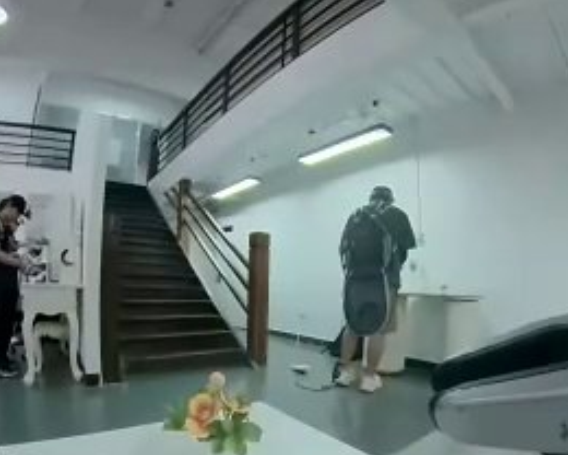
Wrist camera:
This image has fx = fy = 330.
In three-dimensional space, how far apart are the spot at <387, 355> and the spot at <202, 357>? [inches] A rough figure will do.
66 inches

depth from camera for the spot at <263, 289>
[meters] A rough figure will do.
2.94 meters

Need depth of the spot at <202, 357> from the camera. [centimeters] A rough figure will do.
270 centimeters

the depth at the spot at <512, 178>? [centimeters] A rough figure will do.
255 centimeters

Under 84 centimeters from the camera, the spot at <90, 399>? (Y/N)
N

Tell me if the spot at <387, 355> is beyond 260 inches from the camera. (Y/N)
N

